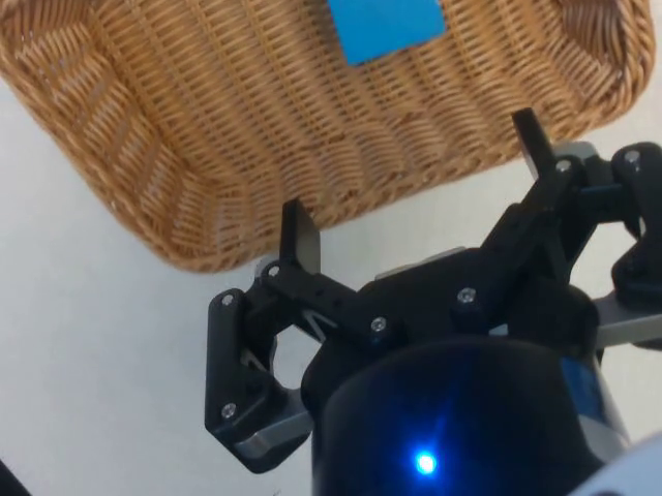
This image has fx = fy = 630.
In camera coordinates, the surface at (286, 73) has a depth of 36.7 cm.
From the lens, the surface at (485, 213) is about 43.1 cm away.
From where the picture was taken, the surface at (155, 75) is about 36.8 cm away.
